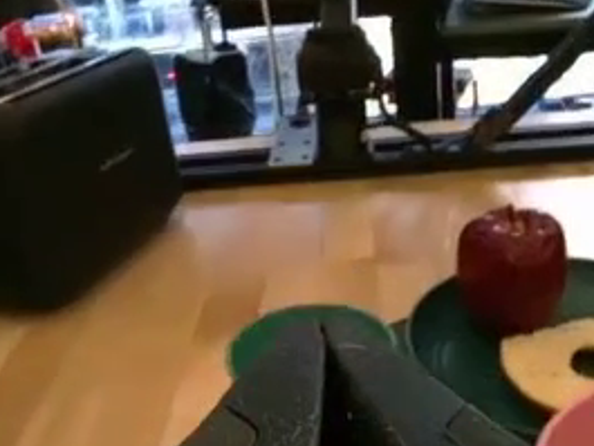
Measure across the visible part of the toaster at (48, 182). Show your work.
Real span ≈ 20.8 cm
Edges: (14, 68), (81, 294)
Span in pixels = √((81 - 14)² + (294 - 68)²) = 236 px
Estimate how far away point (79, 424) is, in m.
0.468
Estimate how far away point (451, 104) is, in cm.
124.9
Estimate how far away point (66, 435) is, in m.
0.460
